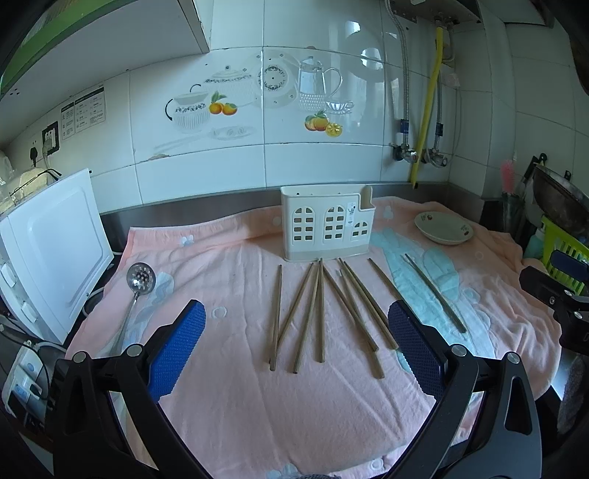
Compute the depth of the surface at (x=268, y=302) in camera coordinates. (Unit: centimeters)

~36.2 centimeters.

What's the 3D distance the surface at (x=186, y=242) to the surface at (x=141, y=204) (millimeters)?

~164 millimeters.

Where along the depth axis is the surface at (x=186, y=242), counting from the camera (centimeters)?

~50.8 centimeters.

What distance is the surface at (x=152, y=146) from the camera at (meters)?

~0.425 meters.

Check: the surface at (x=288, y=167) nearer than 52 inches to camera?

Yes.

